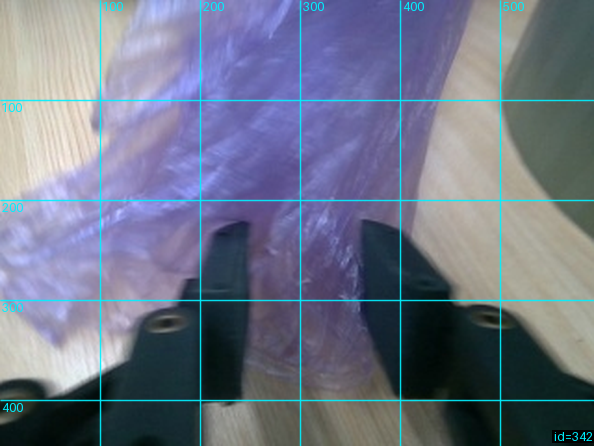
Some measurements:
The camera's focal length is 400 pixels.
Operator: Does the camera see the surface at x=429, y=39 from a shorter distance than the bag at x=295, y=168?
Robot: No.
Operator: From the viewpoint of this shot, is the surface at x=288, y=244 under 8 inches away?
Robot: Yes.
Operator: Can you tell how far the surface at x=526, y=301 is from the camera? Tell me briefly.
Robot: Depth: 4.8 inches.
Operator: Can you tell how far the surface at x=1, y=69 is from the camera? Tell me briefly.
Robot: The camera is 6.6 inches from the surface at x=1, y=69.
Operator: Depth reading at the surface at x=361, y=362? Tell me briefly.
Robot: Somewhere near 3.5 inches.
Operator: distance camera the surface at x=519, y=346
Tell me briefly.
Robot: Close to 2.4 inches.
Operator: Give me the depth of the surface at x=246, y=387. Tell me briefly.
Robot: About 3.8 inches from the camera.
